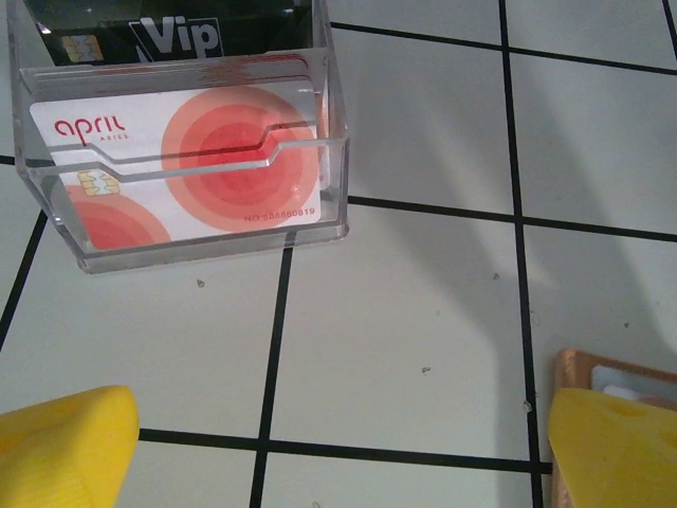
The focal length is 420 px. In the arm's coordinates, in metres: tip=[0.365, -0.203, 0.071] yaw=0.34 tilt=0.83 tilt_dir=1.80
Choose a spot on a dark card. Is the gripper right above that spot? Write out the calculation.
Dark card: at (175, 33)
Where the gripper would land: (320, 411)
Gap right in the image ≈ -0.057 m
Gap up in the image ≈ 0.124 m
Image right, in the arm's axes = (cos(yaw), sin(yaw)) = (cos(0.34), sin(0.34)) = (0.943, 0.333)
Image up, in the arm's axes = (-sin(yaw), cos(yaw)) = (-0.333, 0.943)
Move = gap right × image right + gap up × image up = -0.057 × (0.943, 0.333) + 0.124 × (-0.333, 0.943) = (-0.095, 0.098) m
New position = tip + move = (0.365, -0.203) + (-0.095, 0.098) = (0.270, -0.105) m
Length of the move = √((-0.095)² + 0.098²) = 0.136 m
Lined up (within 0.02 m)? 0.136 ≥ 0.02, so no
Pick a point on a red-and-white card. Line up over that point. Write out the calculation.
Red-and-white card: at (212, 160)
Where the gripper would land: (320, 411)
Gap right in the image ≈ -0.041 m
Gap up in the image ≈ 0.079 m
Image right, in the arm's axes = (cos(yaw), sin(yaw)) = (cos(0.34), sin(0.34)) = (0.943, 0.333)
Image up, in the arm's axes = (-sin(yaw), cos(yaw)) = (-0.333, 0.943)
Move = gap right × image right + gap up × image up = -0.041 × (0.943, 0.333) + 0.079 × (-0.333, 0.943) = (-0.065, 0.061) m
New position = tip + move = (0.365, -0.203) + (-0.065, 0.061) = (0.300, -0.142) m
Length of the move = √((-0.065)² + 0.061²) = 0.089 m
Lined up to begin with (within 0.02 m)? 0.089 ≥ 0.02, so no
